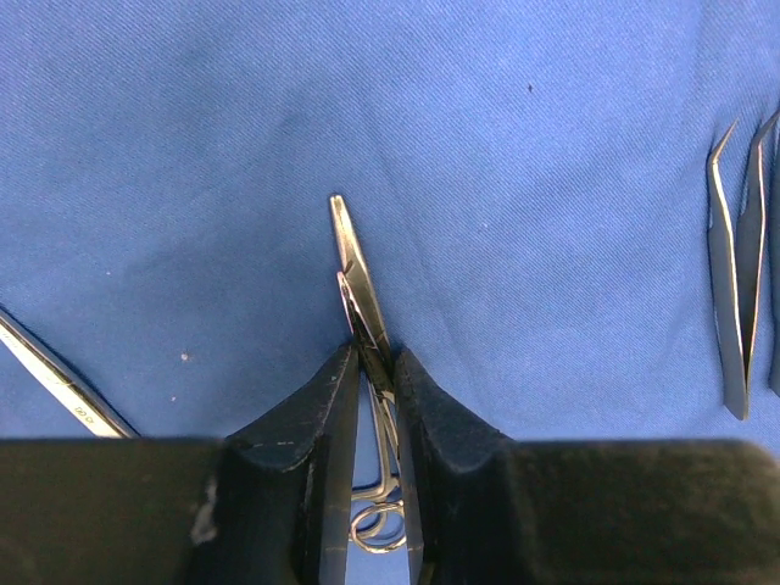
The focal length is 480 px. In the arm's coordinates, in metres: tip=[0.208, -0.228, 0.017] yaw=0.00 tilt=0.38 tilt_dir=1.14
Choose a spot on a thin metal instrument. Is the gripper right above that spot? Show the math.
Thin metal instrument: at (63, 384)
Spot straight below the gripper: (375, 356)
Gap right in the image ≈ -0.088 m
Gap up in the image ≈ 0.003 m
Image right, in the arm's axes = (cos(yaw), sin(yaw)) = (cos(0.00), sin(0.00)) = (1.000, 0.000)
Image up, in the arm's axes = (-sin(yaw), cos(yaw)) = (0.000, 1.000)
Move = gap right × image right + gap up × image up = -0.088 × (1.000, 0.000) + 0.003 × (0.000, 1.000) = (-0.088, 0.003) m
Target = tip + move = (0.208, -0.228) + (-0.088, 0.003) = (0.120, -0.225) m
Distance to move = √((-0.088)² + 0.003²) = 0.088 m
Lined up (within 0.02 m)? 0.088 ≥ 0.02, so no
